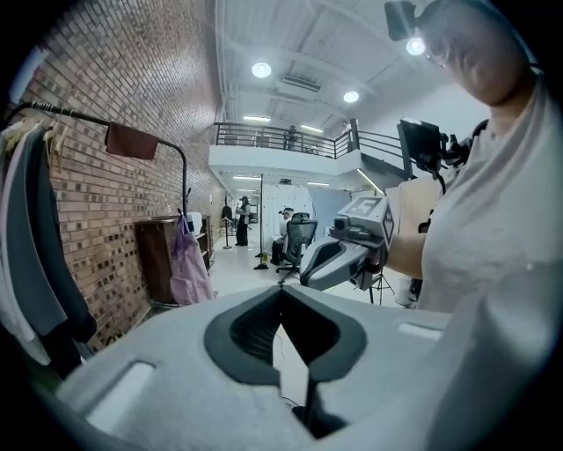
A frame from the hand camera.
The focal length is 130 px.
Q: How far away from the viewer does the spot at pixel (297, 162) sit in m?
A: Estimated at 4.08 metres.
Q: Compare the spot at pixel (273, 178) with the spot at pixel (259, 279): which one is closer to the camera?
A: The spot at pixel (259, 279) is closest.
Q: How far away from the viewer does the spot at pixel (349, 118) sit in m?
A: It's roughly 4.53 metres from the lens.
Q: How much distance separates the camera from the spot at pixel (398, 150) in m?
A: The camera is 2.68 metres from the spot at pixel (398, 150).
